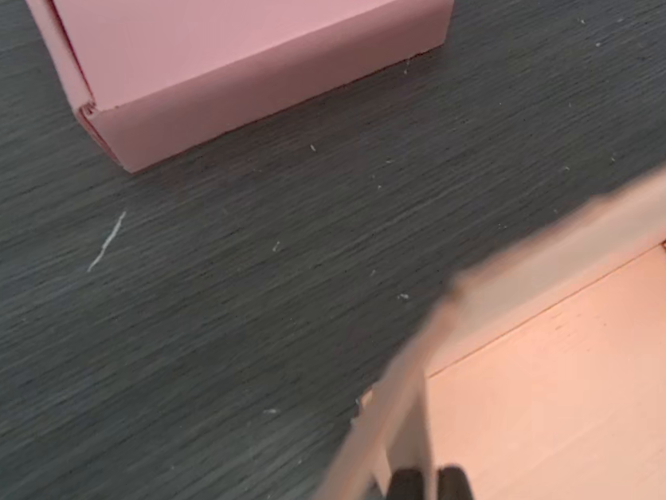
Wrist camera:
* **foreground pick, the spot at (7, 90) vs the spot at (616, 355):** The spot at (616, 355).
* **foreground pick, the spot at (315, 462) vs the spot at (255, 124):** The spot at (315, 462).
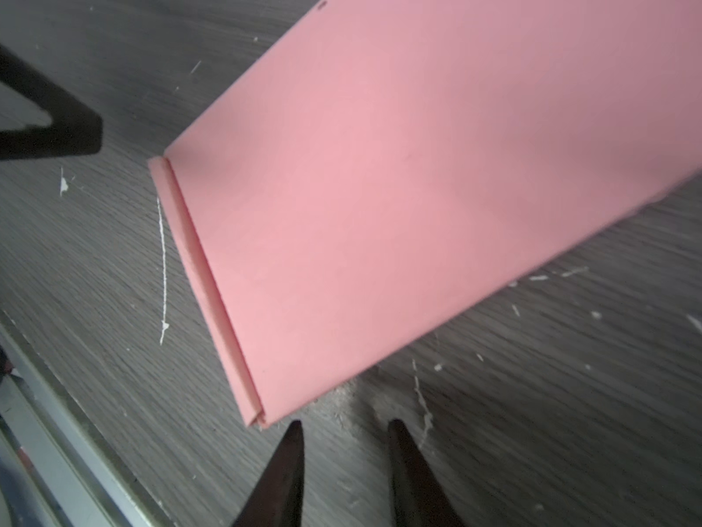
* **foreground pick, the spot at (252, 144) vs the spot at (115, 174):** The spot at (252, 144).
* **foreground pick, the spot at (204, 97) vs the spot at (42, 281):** The spot at (204, 97).
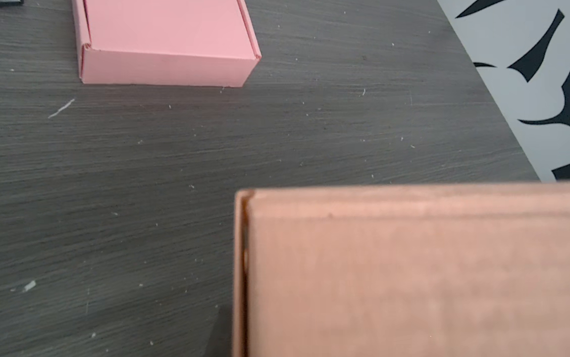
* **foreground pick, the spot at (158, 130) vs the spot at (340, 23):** The spot at (158, 130).
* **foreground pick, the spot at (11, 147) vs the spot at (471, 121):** The spot at (11, 147).
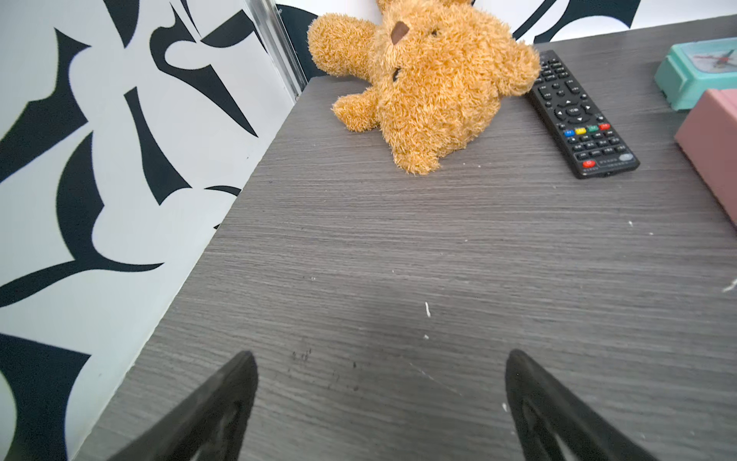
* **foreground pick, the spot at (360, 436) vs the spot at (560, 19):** The spot at (360, 436).
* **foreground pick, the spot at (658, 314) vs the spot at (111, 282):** The spot at (658, 314).
